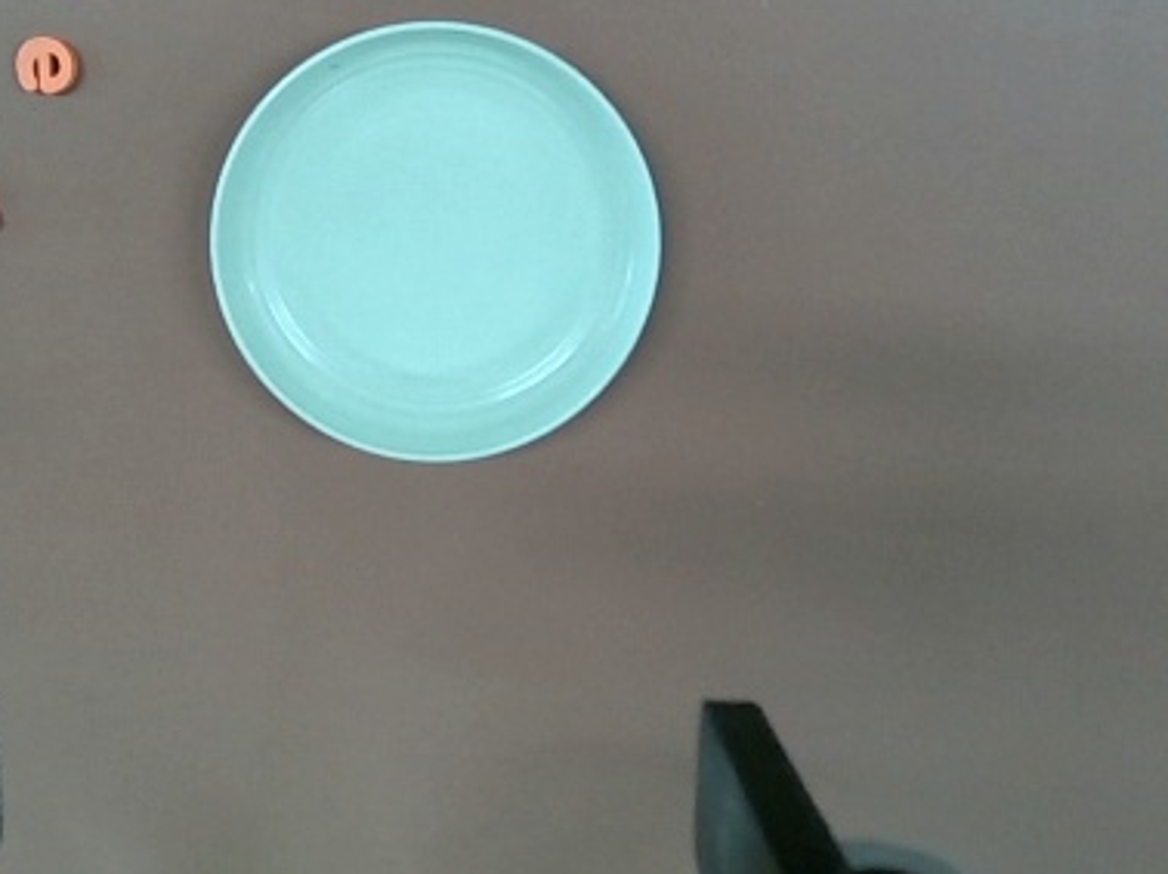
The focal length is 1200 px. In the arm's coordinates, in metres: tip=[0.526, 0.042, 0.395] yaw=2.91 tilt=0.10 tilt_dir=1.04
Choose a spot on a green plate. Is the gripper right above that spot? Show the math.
Green plate: at (437, 242)
Spot straight below the gripper: (430, 241)
Gap right in the picture ≈ 0.003 m
Gap up in the picture ≈ 0.000 m
Picture right, in the arm's axes = (cos(yaw), sin(yaw)) = (cos(2.91), sin(2.91)) = (-0.973, 0.230)
Picture up, in the arm's axes = (-sin(yaw), cos(yaw)) = (-0.230, -0.973)
Move = gap right × picture right + gap up × picture up = 0.003 × (-0.973, 0.230) + 0.000 × (-0.230, -0.973) = (-0.003, 0.001) m
New position = tip + move = (0.526, 0.042) + (-0.003, 0.001) = (0.523, 0.043) m
Distance to move = √((-0.003)² + 0.001²) = 0.003 m
Lined up (within 0.02 m)? 0.003 < 0.02, so yes
